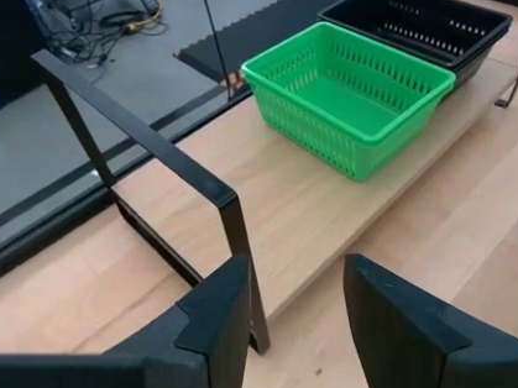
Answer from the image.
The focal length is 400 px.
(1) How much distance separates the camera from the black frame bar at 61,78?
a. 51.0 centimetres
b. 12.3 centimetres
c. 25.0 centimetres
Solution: c
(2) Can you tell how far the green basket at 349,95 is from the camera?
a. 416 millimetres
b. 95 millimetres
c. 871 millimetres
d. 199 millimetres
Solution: a
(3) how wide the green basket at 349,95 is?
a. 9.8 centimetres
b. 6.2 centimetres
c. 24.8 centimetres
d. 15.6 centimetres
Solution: d
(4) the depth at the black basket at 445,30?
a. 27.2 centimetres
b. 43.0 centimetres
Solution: b
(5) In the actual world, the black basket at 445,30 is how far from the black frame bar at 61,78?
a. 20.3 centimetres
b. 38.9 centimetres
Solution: b
